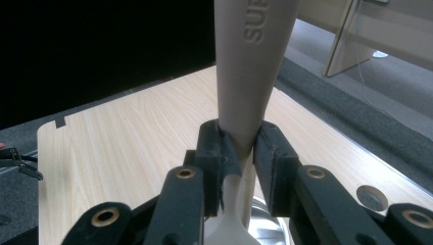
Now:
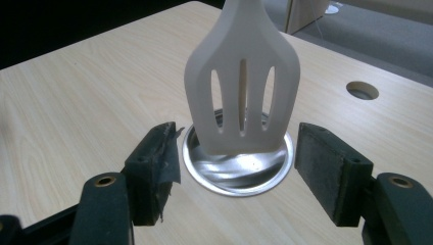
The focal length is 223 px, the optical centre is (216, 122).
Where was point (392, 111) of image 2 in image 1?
hidden
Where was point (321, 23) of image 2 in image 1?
[365, 68]
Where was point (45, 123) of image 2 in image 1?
[95, 176]
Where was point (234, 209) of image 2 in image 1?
out of view
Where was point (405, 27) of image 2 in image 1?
out of view
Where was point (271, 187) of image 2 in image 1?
out of view
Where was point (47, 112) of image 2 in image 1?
[98, 166]
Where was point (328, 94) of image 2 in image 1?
hidden
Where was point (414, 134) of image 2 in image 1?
out of view
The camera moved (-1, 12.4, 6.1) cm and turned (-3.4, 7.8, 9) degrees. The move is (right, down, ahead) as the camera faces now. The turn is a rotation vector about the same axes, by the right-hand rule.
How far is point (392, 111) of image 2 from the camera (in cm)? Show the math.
Match in image 1: hidden, so can't triangulate
Depth by eye ≈ 33.6 cm
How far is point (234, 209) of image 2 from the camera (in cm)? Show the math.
Match in image 1: out of view, so can't triangulate
Depth by eye ≈ 24.6 cm
